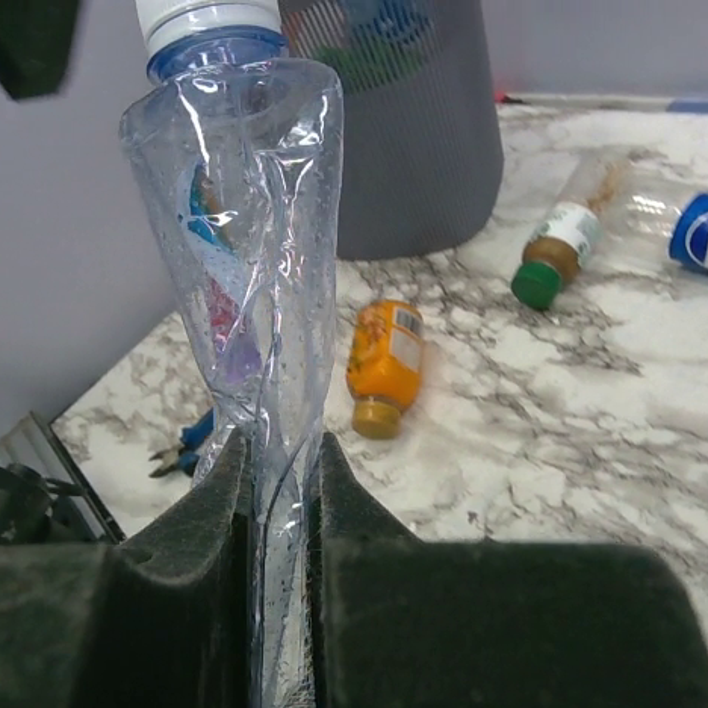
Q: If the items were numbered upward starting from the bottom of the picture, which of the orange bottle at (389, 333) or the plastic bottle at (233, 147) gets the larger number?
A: The plastic bottle.
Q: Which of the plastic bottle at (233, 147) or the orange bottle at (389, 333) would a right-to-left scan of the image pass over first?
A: The orange bottle.
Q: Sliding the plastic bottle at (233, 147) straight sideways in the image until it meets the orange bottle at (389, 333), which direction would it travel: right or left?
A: Right.
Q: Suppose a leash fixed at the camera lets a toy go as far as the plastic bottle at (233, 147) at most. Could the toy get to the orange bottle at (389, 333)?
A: No.
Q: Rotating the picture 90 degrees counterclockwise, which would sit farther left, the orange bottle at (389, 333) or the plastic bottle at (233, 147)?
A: The plastic bottle.
